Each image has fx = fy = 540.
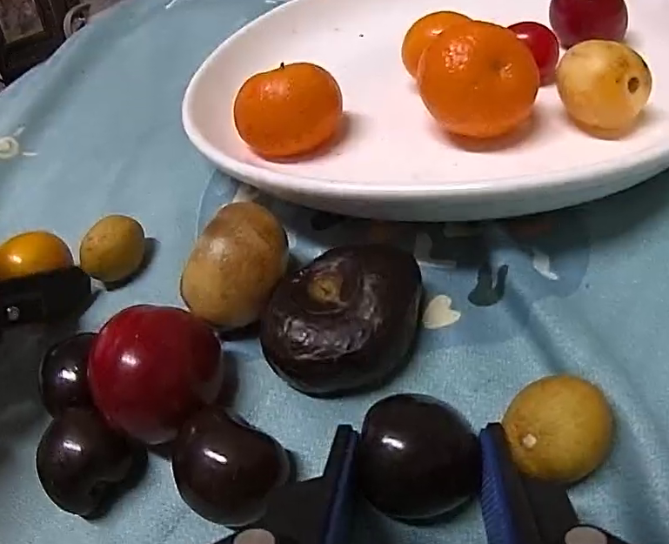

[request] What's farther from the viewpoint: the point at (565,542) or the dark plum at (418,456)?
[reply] The dark plum at (418,456).
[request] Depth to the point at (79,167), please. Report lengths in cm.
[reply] 29.8 centimeters.
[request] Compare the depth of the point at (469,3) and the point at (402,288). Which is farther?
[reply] The point at (469,3).
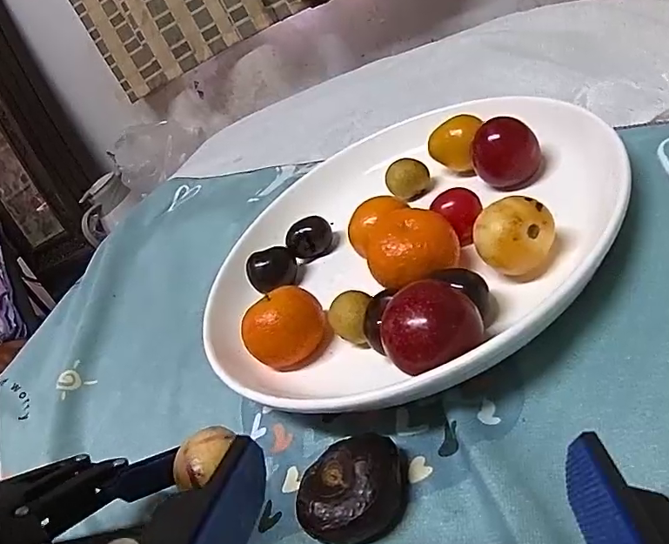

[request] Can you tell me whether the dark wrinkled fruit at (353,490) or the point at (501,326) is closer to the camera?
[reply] The dark wrinkled fruit at (353,490).
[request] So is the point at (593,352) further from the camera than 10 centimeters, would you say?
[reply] Yes.
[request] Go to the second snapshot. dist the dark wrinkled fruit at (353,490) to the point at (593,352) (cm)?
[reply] 10.8 centimeters.
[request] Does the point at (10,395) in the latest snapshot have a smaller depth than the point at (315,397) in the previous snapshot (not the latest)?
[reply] No.
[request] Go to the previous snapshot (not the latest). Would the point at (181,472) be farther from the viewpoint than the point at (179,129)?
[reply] No.
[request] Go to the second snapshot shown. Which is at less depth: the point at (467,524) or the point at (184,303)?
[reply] The point at (467,524).
